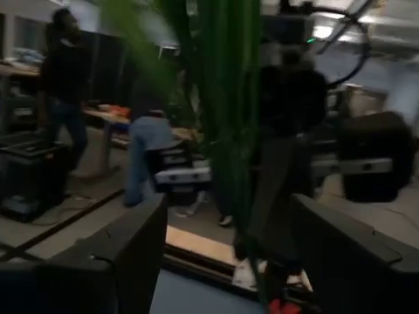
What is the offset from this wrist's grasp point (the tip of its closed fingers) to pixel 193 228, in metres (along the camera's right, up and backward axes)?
(-0.158, -0.636, -2.492)

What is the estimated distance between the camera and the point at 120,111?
3095 mm

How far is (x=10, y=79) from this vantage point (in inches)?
121.54

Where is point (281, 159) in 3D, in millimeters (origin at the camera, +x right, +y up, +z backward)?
(45, -1, -179)

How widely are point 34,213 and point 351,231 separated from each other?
2.583 meters

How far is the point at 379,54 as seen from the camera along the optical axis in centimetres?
455.5

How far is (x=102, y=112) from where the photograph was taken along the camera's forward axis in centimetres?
303.6

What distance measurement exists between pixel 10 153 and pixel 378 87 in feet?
16.629

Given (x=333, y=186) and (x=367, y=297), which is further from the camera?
(x=333, y=186)

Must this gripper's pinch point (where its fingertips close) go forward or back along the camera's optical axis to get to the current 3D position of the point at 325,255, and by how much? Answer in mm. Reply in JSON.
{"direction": "back", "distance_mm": 28}

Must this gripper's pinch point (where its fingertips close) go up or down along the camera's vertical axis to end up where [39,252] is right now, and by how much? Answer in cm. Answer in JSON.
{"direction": "down", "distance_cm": 61.7}

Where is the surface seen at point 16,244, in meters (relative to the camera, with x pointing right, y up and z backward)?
(-1.313, -0.590, -1.881)

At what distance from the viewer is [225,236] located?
101.80 inches

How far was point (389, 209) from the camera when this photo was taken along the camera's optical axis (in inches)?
154.06

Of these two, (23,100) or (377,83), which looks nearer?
(23,100)

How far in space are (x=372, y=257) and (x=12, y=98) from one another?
12.613 feet

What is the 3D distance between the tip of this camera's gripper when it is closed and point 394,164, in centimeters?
13.0

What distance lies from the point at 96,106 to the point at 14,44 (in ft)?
5.887

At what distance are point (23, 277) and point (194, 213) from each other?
2911 mm

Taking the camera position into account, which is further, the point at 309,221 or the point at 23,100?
the point at 23,100

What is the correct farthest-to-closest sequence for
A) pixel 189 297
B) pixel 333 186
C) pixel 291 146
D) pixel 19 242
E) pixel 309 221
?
pixel 333 186 > pixel 19 242 > pixel 189 297 > pixel 291 146 > pixel 309 221

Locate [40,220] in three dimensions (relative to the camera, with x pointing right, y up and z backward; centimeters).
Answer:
(-133.6, -50.1, -219.9)

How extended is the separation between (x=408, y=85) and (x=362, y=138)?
548.0 centimetres

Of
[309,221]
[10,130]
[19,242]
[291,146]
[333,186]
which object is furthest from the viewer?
[333,186]

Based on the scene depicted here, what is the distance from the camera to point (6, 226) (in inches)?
79.64

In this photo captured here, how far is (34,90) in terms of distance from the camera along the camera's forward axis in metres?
3.417

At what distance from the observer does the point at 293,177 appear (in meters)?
0.192
